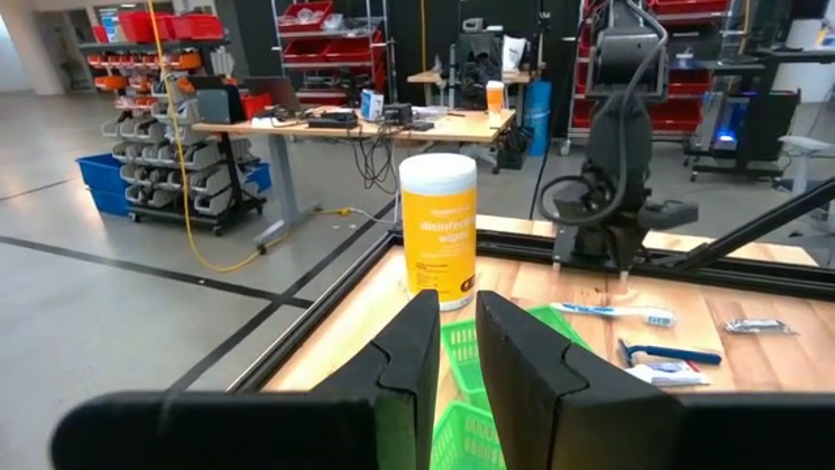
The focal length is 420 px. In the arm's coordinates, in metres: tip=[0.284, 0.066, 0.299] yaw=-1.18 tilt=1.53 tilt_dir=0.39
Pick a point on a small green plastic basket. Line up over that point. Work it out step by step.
Small green plastic basket: at (459, 340)
Going straight down, the gripper lands: below the picture
Offset right in the picture ≈ 0.028 m
Offset up in the picture ≈ 0.324 m
Picture right, in the arm's axes = (cos(yaw), sin(yaw)) = (cos(-1.18), sin(-1.18)) = (0.381, -0.925)
Picture up, in the arm's axes = (-sin(yaw), cos(yaw)) = (0.925, 0.381)
Move = offset right × picture right + offset up × picture up = 0.028 × (0.381, -0.925) + 0.324 × (0.925, 0.381) = (0.310, 0.098) m
Target = tip + move = (0.284, 0.066) + (0.310, 0.098) = (0.594, 0.164) m
Length of the move = √(0.310² + 0.098²) = 0.325 m
Lined up before moving (within 0.02 m)? 0.325 ≥ 0.02, so no
